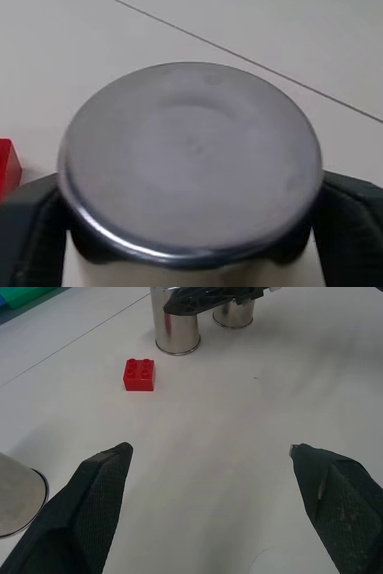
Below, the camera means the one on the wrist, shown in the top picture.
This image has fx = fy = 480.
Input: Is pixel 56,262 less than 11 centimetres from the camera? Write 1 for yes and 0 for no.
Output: 1
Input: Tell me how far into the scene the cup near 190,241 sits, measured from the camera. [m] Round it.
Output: It's 0.07 metres away.
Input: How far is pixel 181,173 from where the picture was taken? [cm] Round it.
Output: 8 centimetres from the camera.
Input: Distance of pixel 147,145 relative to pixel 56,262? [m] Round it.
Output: Just about 0.03 metres.
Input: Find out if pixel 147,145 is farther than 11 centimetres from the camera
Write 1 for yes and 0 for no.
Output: 0
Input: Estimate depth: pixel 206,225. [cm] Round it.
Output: Estimated at 8 centimetres.
